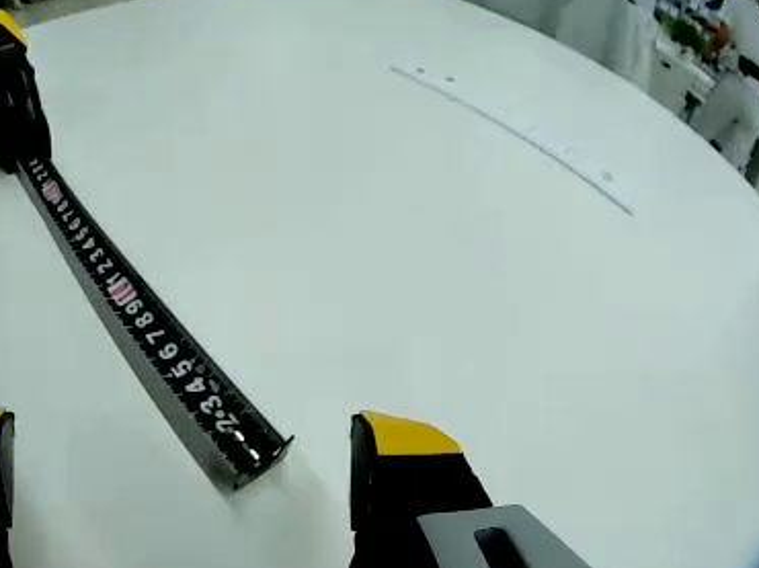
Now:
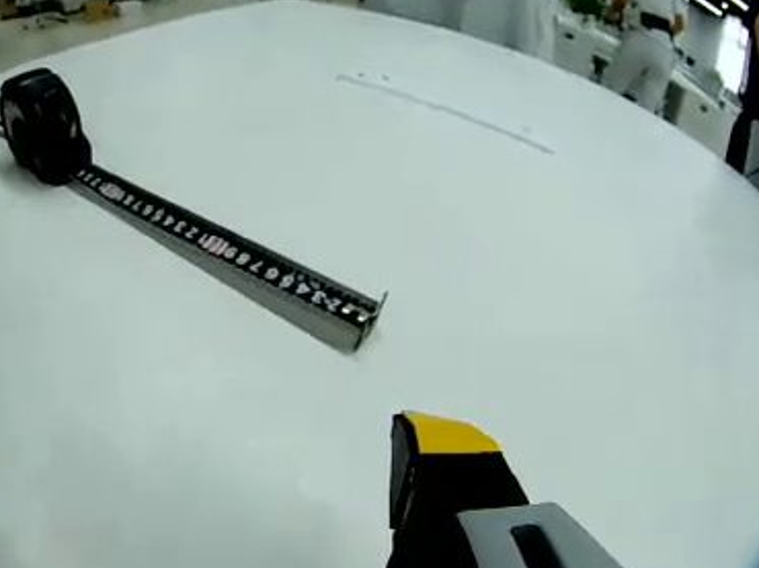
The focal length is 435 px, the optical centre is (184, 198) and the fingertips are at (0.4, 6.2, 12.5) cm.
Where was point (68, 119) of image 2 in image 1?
[19, 99]
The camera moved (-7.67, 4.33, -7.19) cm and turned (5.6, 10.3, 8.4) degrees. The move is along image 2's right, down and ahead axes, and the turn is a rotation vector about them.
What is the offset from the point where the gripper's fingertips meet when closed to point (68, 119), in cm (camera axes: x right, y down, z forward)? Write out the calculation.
Same point in image 1: (19, 99)
Lens distortion: small
Without the rotation = (19, 99) rotated by (-5.6, -10.3, -8.4) degrees = (-85, 169)
Parallax in x = -85 - 68 = -153 px
Pixels from centre = -85 - 184 = -269 px
Depth = (focal length * move right - pixels from centre * move ahead) / parallax = (435 * (-7.67) - (-269) * (-7.19)) / (-153) = (-3336.45 - 1934.11) / (-153) = -5270.56 / (-153) = 34.4 cm
Right of the camera ≈ -9.5 cm
Down from the camera ≈ -6.4 cm
From the fingertips = (right, down, depth) - fingertips = (-9.5, -6.4, 34.4) - (0.4, 6.2, 12.5) = (-9.9, -12.6, 21.9) cm
Between the fingers? no
